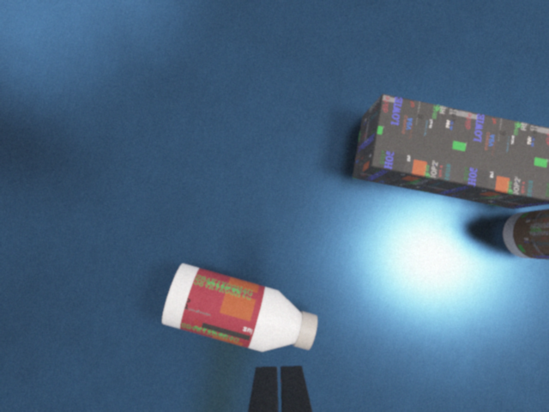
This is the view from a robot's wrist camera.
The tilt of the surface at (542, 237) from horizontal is 90 deg.
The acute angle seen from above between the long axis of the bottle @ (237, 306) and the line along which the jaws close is 18 deg.
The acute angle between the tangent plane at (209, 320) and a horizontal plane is 20 deg.
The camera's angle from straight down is 7 deg.
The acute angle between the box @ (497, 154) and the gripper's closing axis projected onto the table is 12 deg.
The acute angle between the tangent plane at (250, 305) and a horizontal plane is 24 deg.
